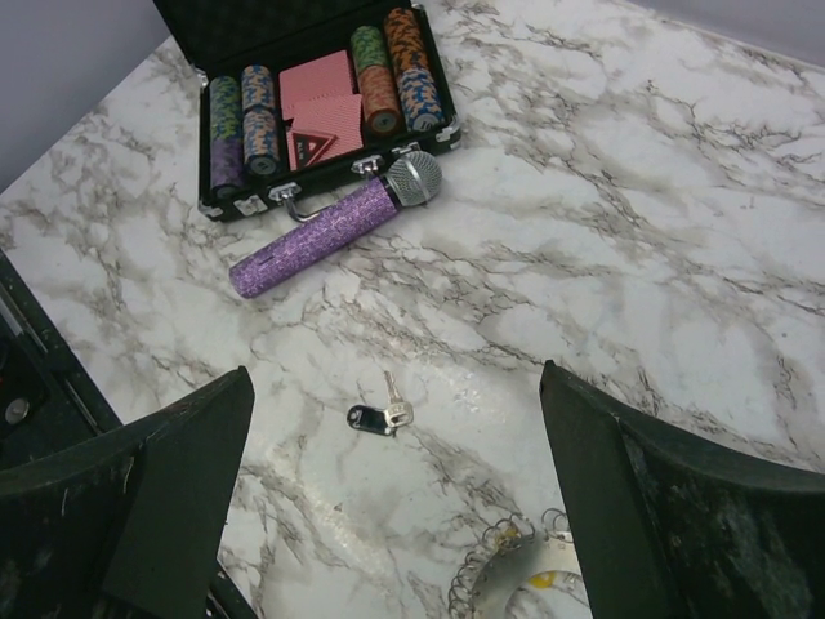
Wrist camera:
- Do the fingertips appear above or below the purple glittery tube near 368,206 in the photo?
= below
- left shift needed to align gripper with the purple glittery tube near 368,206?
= yes
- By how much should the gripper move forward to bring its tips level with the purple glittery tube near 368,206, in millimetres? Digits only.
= 320
